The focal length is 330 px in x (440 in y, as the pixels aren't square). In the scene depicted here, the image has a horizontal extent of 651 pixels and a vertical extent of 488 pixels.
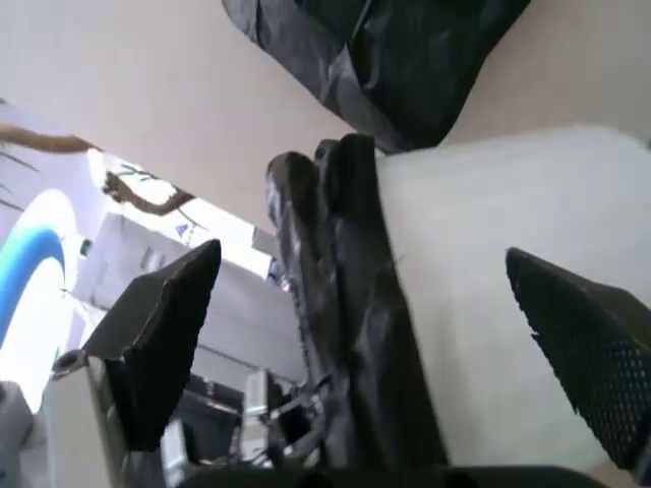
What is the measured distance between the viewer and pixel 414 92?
0.380m

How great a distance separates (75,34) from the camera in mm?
550

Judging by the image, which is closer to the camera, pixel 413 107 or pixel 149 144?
pixel 413 107

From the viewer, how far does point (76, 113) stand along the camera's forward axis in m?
0.685

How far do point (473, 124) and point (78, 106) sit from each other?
755mm

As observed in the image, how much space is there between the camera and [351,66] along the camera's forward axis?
0.381 meters

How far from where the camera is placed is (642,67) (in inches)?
16.06

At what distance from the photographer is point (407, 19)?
0.357 metres

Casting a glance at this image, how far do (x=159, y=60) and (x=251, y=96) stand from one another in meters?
0.160

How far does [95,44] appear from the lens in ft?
1.823

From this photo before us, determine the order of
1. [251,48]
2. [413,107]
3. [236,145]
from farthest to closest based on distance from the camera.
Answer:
[236,145] → [251,48] → [413,107]

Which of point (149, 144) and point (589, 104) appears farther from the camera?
point (149, 144)

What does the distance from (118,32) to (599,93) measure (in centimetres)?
72.2

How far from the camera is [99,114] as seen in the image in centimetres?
67.5

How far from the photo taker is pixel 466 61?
1.206 feet

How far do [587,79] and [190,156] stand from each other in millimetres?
700

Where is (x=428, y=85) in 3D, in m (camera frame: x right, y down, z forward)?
(0.124, -0.138, 0.376)

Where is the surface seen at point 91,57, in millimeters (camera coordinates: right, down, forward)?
(-406, -250, 578)

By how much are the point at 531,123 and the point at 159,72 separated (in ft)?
2.017

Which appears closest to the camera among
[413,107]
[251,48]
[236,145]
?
[413,107]

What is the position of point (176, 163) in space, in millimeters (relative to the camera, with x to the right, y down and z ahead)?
(-328, -141, 747)

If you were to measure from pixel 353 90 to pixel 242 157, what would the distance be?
34.7cm
